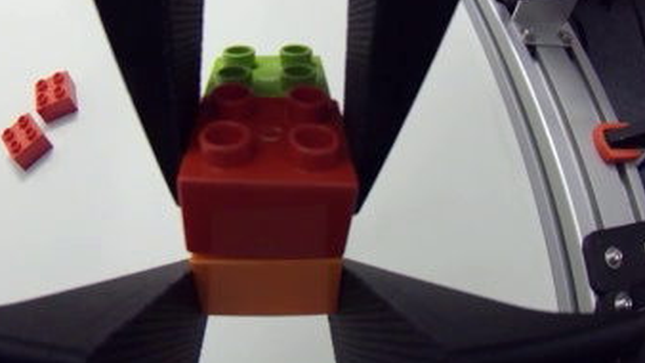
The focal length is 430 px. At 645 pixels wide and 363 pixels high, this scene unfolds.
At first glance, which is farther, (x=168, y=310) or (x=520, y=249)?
(x=520, y=249)

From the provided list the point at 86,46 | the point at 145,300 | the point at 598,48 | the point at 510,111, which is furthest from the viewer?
the point at 598,48

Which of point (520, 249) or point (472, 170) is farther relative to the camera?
point (472, 170)

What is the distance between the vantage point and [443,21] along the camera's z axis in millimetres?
64

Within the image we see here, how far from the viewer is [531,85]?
284 millimetres

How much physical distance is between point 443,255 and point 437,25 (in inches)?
8.82

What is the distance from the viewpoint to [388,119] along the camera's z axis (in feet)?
0.24

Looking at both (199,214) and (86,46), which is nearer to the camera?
(199,214)

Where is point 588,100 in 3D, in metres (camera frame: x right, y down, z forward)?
(0.206, -0.056, 0.283)

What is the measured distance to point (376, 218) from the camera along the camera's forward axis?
0.28 m

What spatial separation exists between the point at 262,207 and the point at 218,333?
7.43 inches

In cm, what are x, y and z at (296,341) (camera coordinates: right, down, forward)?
(-1.3, 9.3, 24.1)

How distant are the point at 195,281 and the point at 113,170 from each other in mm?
232

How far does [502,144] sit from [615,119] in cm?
9.7

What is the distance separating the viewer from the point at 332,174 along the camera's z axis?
7.8 centimetres

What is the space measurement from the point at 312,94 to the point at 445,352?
0.216ft

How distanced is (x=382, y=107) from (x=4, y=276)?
0.30 metres

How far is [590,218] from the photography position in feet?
0.80

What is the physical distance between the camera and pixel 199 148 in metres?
0.08

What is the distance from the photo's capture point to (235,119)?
0.09 meters

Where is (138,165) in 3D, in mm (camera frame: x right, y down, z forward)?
(-130, -10, 287)

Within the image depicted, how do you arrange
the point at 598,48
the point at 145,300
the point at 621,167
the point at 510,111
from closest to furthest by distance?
the point at 145,300 < the point at 621,167 < the point at 510,111 < the point at 598,48

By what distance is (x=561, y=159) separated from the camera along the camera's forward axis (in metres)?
0.26
